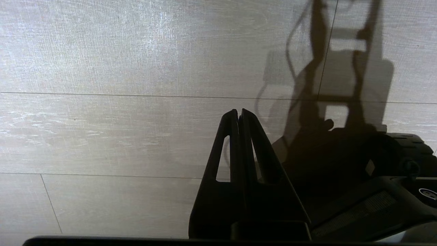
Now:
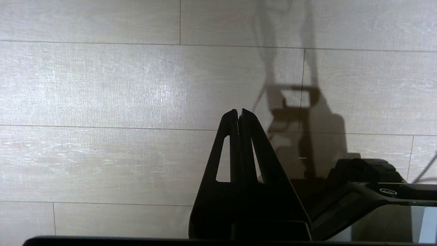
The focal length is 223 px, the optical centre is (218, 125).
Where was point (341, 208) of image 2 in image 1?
[367, 212]
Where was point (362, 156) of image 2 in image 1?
[388, 129]
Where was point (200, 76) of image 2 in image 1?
[195, 28]
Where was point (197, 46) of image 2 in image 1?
out of view
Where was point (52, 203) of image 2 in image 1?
[40, 174]
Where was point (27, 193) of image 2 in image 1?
[10, 165]
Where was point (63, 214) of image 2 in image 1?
[54, 184]
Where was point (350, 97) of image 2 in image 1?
[389, 56]
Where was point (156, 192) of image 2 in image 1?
[150, 164]
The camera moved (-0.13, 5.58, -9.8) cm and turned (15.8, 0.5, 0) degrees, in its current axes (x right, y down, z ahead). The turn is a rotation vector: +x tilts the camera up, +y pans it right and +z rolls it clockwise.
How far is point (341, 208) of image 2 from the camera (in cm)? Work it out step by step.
Same point in image 1: (367, 212)
Lens distortion: small
Corrected for the turn = (367, 212) rotated by (-15.8, -0.5, 0) degrees = (389, 293)
Parallax in y = 293 - 208 = 85 px
Pixels from centre = 293 - 125 = 168 px
Depth = (focal length * move down - pixels from centre * move ahead) / parallax = (223 * 5.58 - 168 * (-9.8)) / 85 = (1244.34 - (-1646.4)) / 85 = 2890.74 / 85 = 34.0 cm
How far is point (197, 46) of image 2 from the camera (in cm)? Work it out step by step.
Same point in image 1: out of view, so can't triangulate
Depth ~ 50.9 cm
